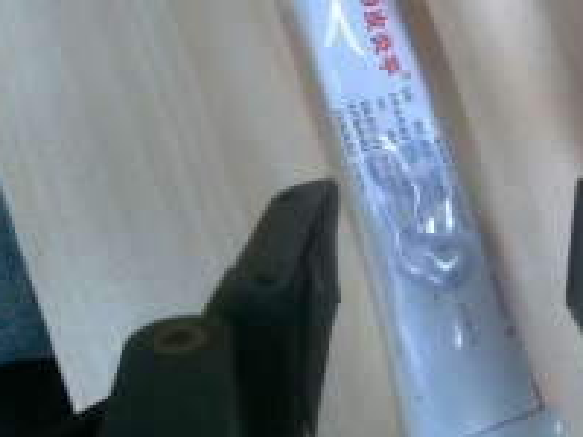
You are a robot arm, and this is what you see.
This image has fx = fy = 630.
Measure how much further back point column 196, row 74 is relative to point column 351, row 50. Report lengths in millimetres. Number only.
25
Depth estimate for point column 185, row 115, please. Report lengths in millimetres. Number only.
149
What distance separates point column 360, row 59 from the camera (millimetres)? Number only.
124
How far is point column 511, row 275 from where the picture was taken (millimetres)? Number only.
134
